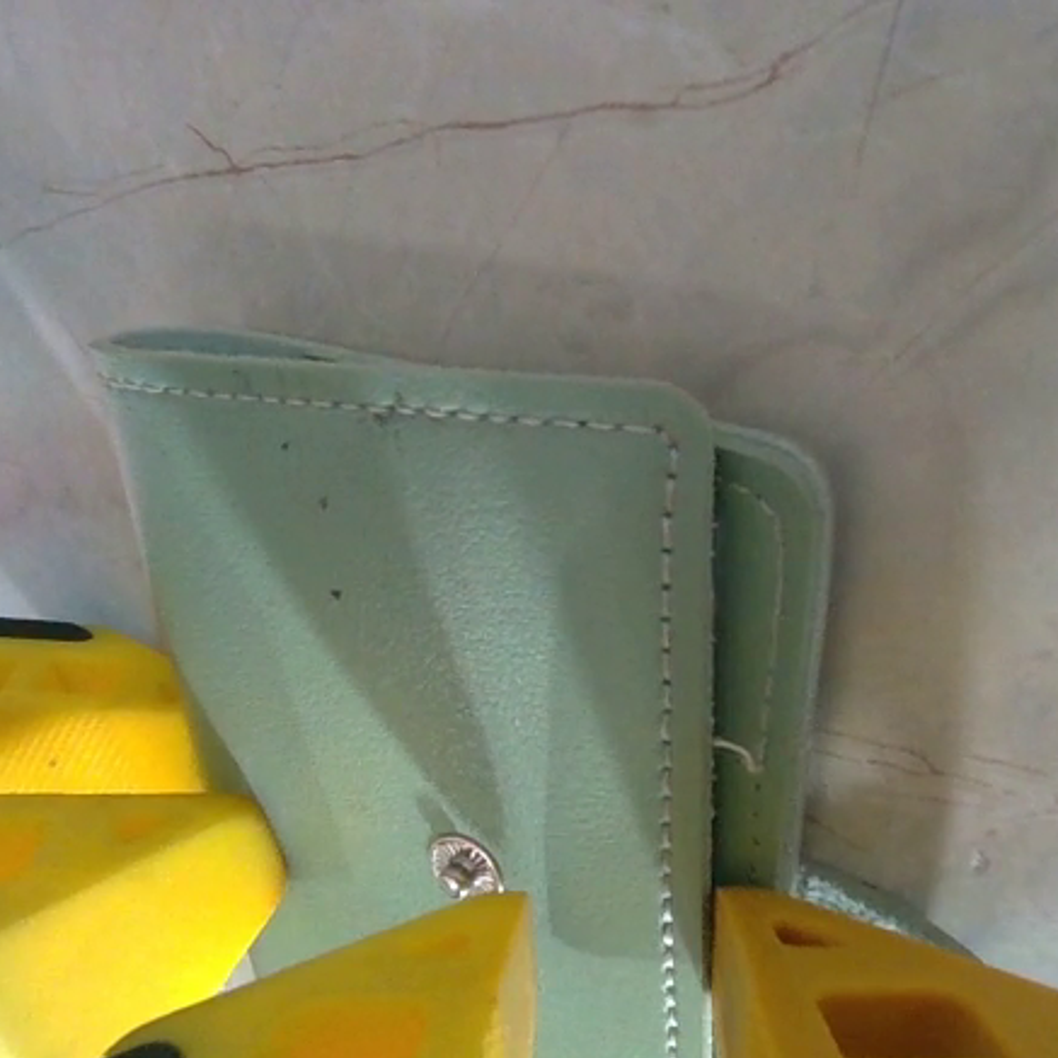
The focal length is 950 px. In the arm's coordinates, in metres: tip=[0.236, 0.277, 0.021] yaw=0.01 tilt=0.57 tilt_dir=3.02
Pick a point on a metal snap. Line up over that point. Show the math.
Metal snap: at (466, 858)
Going straight down, the gripper lands at: (624, 937)
Error right in the image ≈ -0.018 m
Error up in the image ≈ 0.003 m
Image right, in the arm's axes = (cos(yaw), sin(yaw)) = (cos(0.01), sin(0.01)) = (1.000, 0.010)
Image up, in the arm's axes = (-sin(yaw), cos(yaw)) = (-0.010, 1.000)
Move = error right * image right + error up * image up = -0.018 * (1.000, 0.010) + 0.003 * (-0.010, 1.000) = (-0.018, 0.003) m
New position = tip + move = (0.236, 0.277) + (-0.018, 0.003) = (0.218, 0.280) m
Length of the move = sqrt((-0.018)^2 + 0.003^2) = 0.018 m
Lined up before moving (within 0.02 m)? 0.018 < 0.02, so yes
